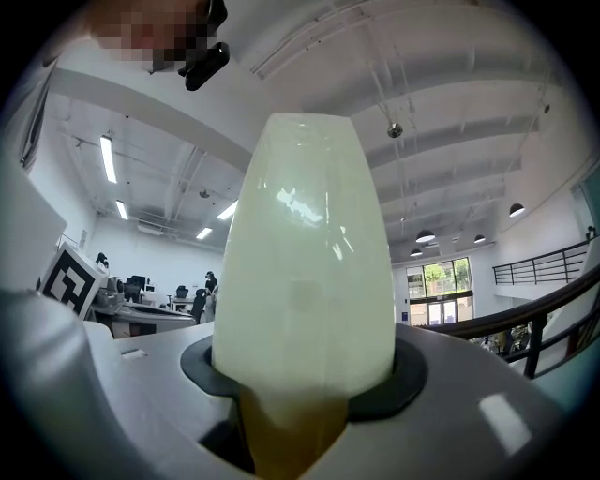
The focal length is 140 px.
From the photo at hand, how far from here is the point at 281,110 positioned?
1.280 m

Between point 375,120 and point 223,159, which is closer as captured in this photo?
point 223,159

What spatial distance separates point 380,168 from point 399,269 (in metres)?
4.529

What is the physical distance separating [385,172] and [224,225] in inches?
226.24

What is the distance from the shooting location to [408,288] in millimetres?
4895

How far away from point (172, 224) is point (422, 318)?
10532 mm

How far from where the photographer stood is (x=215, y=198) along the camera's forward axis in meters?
3.648

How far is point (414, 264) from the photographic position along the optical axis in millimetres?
4932

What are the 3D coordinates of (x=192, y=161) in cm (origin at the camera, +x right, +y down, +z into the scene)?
(-217.4, -161.1, 223.6)

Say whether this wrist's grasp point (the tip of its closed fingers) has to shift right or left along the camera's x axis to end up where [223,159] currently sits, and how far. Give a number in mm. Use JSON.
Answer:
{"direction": "left", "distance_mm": 592}

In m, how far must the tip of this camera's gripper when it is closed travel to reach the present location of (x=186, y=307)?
6.573

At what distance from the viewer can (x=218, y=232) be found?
5.762m

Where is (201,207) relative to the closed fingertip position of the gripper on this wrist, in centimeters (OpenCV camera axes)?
(-321.7, -115.1, 389.7)

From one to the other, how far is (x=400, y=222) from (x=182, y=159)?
667.6cm

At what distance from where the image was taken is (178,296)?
4034mm

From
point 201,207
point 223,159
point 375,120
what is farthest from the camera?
point 201,207

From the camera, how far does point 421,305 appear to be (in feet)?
14.541

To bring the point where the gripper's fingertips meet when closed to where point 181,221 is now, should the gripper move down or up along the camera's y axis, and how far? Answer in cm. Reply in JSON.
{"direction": "up", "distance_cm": 82.2}

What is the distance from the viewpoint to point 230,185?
3.222m

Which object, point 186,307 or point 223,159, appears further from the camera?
point 186,307

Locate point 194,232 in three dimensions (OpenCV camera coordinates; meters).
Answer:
(-4.276, -0.340, 4.961)

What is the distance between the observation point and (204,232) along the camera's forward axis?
4023mm

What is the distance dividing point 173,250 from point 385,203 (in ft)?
25.560

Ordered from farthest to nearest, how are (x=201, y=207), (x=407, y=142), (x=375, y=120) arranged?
(x=201, y=207), (x=407, y=142), (x=375, y=120)

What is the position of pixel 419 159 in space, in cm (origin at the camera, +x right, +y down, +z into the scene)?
(268.7, -184.0, 237.2)

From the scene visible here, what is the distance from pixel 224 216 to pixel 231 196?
0.920 m

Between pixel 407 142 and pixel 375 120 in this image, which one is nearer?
pixel 375 120
